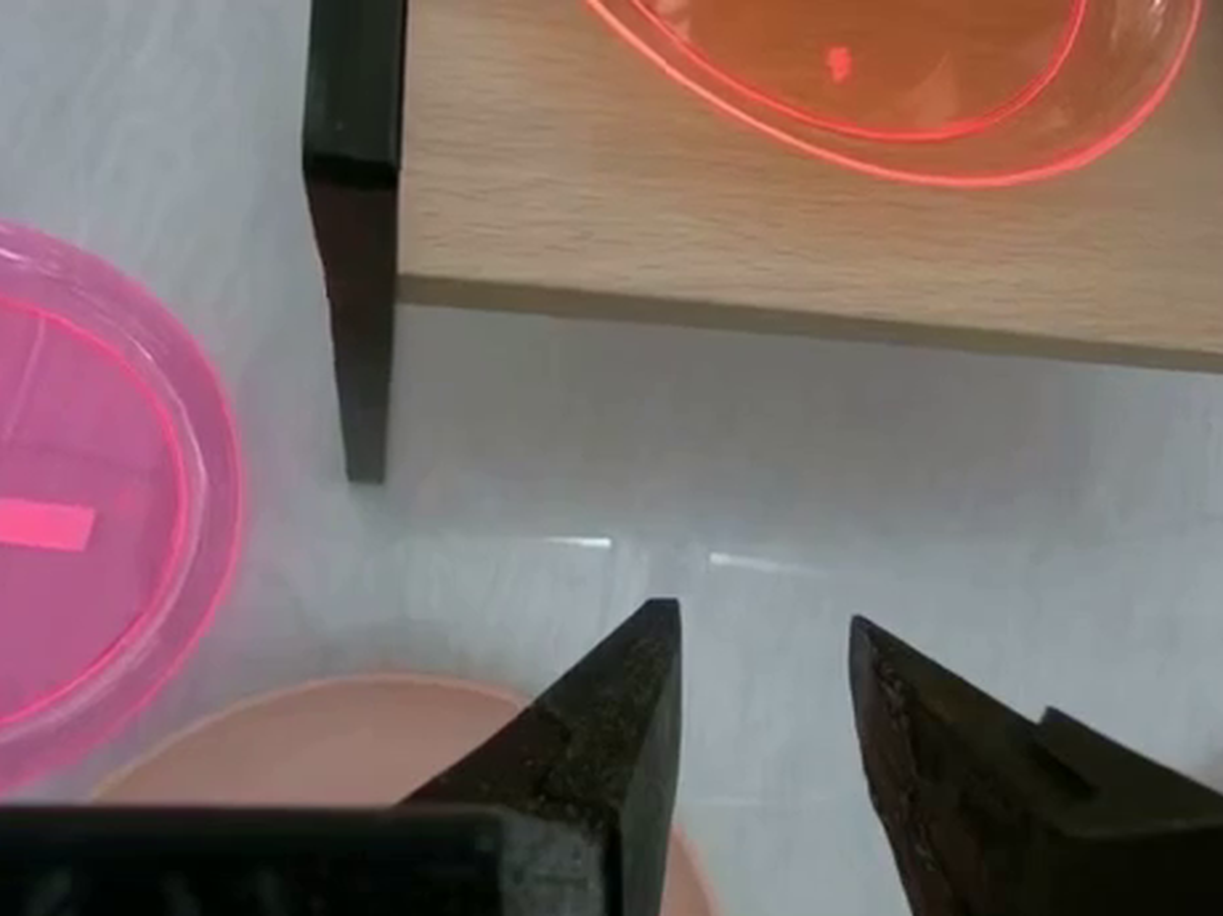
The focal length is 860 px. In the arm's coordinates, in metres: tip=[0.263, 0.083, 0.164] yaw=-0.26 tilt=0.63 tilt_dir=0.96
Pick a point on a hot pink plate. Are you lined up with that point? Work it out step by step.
Hot pink plate: at (1, 505)
Where the gripper would land if lowered straight down: (574, 658)
Gap right in the picture ≈ -0.161 m
Gap up in the picture ≈ 0.039 m
Picture right, in the arm's axes = (cos(yaw), sin(yaw)) = (cos(-0.26), sin(-0.26)) = (0.966, -0.257)
Picture up, in the arm's axes = (-sin(yaw), cos(yaw)) = (0.257, 0.966)
Move = gap right × picture right + gap up × picture up = -0.161 × (0.966, -0.257) + 0.039 × (0.257, 0.966) = (-0.146, 0.079) m
New position = tip + move = (0.263, 0.083) + (-0.146, 0.079) = (0.117, 0.162) m
Length of the move = √((-0.146)² + 0.079²) = 0.166 m
Lined up (within 0.02 m)? 0.166 ≥ 0.02, so no
